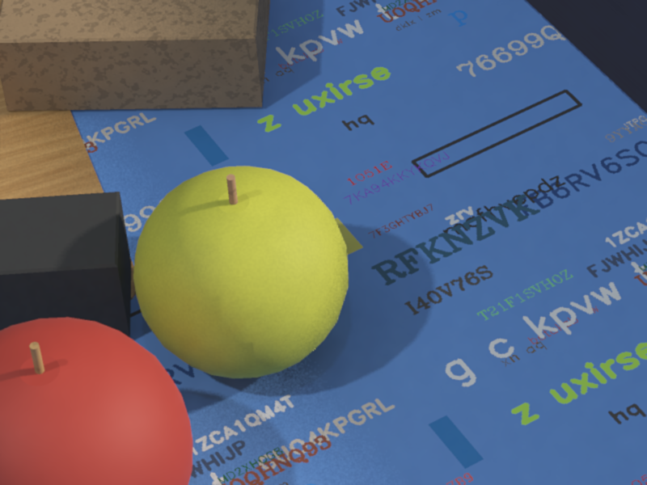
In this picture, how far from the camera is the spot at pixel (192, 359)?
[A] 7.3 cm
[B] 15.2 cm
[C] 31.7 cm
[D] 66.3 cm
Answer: [D]
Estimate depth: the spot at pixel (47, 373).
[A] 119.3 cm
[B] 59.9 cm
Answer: [B]
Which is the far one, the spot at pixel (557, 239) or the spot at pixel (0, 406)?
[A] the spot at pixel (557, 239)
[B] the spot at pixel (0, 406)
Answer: [A]
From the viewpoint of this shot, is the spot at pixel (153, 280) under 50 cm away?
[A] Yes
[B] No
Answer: [B]
